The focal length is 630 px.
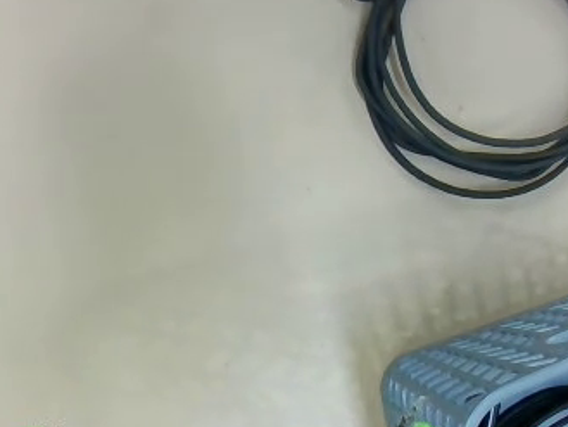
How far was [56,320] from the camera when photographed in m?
0.301

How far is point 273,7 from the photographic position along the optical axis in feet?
1.074

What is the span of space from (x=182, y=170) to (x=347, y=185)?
8.7 centimetres

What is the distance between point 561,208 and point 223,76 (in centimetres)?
20.9

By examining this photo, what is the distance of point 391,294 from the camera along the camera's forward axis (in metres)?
0.329

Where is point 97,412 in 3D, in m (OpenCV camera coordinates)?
(-0.096, 0.102, 0.302)

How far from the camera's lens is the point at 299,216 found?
0.324 metres

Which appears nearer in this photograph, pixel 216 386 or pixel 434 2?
pixel 216 386

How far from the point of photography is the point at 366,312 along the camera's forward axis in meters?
0.327

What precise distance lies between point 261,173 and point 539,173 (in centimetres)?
16.0

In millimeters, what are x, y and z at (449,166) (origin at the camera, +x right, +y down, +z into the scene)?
(92, -26, 337)

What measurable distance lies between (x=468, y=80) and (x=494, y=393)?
0.653ft

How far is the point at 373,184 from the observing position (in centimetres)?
33.1

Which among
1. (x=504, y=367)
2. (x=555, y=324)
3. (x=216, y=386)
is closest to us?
(x=504, y=367)

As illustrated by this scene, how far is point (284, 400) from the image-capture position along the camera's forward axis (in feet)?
1.042

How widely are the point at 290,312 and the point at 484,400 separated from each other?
0.450 feet

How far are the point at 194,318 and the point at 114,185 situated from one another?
0.260ft

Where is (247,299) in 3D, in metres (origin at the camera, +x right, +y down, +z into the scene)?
(-0.018, 0.044, 0.317)

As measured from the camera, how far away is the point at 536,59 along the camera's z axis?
0.351 meters

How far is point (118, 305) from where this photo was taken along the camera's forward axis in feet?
1.007

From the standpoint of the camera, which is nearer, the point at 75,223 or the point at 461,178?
the point at 75,223

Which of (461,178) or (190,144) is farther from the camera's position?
(461,178)

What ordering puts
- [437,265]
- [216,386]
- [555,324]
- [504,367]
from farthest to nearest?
[437,265], [216,386], [555,324], [504,367]
